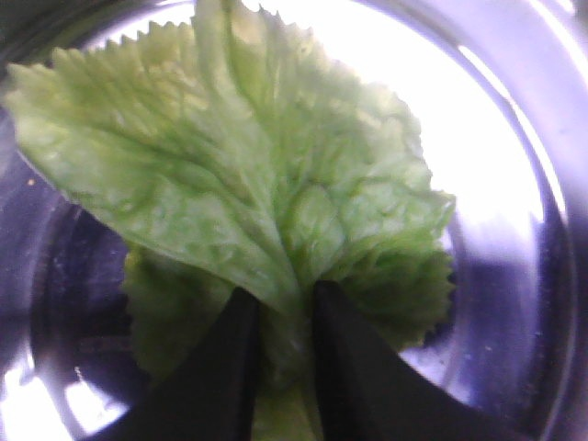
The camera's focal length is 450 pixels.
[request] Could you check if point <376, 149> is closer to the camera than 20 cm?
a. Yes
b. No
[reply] a
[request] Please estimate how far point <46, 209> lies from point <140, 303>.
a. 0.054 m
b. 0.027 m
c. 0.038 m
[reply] c
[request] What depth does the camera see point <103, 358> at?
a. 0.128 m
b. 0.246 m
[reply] a
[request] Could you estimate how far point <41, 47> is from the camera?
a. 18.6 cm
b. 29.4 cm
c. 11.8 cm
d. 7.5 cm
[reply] c
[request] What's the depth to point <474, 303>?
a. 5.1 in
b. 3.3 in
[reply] a
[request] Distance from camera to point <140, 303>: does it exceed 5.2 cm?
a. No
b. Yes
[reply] b
